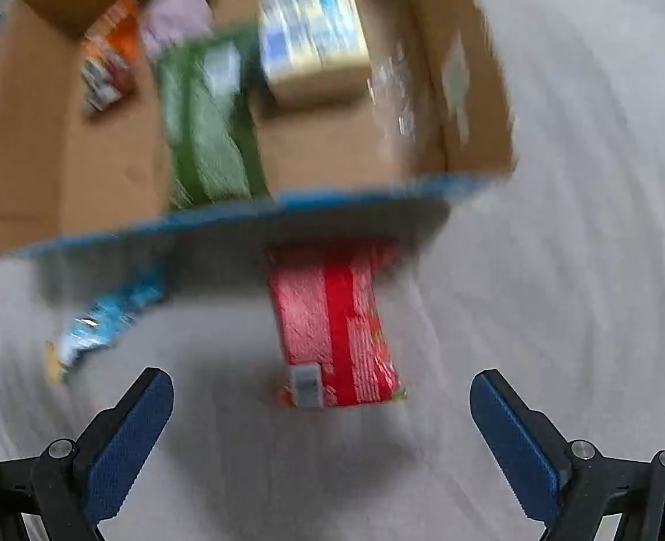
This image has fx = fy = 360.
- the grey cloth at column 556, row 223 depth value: 0.190 metres.
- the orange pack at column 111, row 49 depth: 0.208 metres.
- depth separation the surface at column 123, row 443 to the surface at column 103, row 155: 0.160 metres.
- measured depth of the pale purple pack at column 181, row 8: 0.196 metres.
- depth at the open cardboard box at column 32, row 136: 0.193 metres.
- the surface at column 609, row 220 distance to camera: 0.183 metres.
